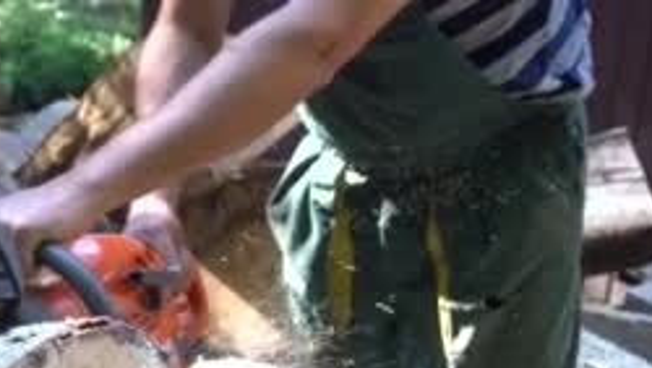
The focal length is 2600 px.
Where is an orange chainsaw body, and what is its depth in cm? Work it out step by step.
Position in the image: (136, 293)
Opposite edges: (69, 249), (207, 327)
Size in pixels = sqrt((207 - 69)^2 + (327 - 249)^2) = 159 px
Real size ≈ 24.6 cm
Depth = focal length * real size / size in pixels = 2600 * 24.6 / 159 = 402.3 cm
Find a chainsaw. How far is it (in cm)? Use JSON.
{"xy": [66, 288], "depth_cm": 362.5}
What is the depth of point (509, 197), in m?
4.131
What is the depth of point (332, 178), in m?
4.428
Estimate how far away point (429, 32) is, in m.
3.989
